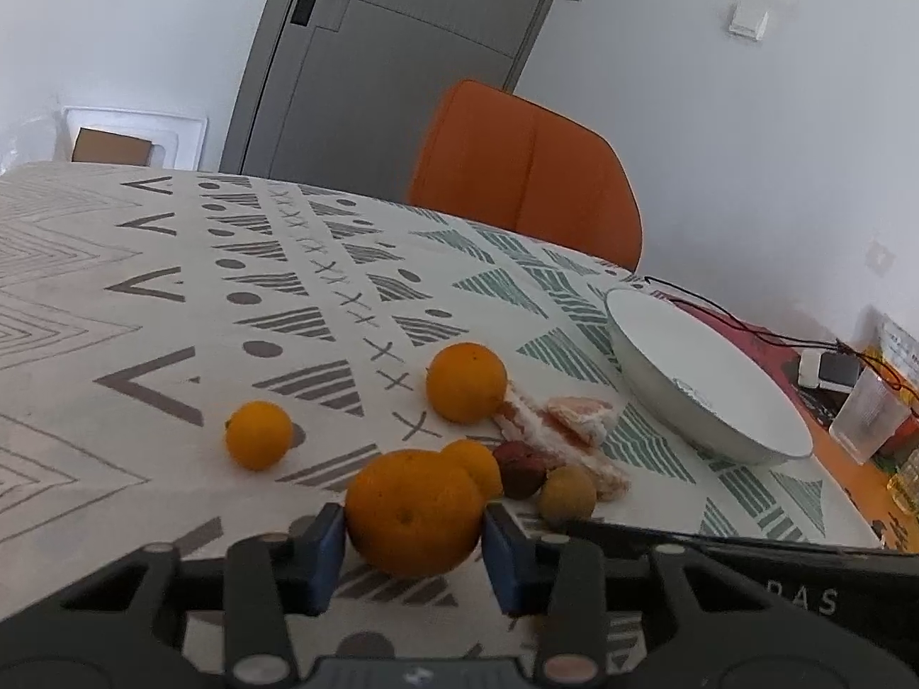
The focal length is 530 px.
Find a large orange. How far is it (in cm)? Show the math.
Pixel: (412, 509)
Edges: (396, 578), (428, 451)
Size in pixels = √((428 - 396)² + (578 - 451)²) = 131 px
True size ≈ 3.7 cm
Distance from the camera = focal length · true size / size in pixels = 530 · 3.7 / 131 = 15.0 cm
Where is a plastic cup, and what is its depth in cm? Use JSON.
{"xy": [865, 413], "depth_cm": 46.2}
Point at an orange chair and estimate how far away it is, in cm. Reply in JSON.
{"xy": [529, 179], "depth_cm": 82.9}
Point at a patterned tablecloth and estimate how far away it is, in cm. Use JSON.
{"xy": [67, 314], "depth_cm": 20.4}
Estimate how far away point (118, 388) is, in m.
0.181
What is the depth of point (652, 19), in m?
1.059
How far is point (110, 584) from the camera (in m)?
0.079
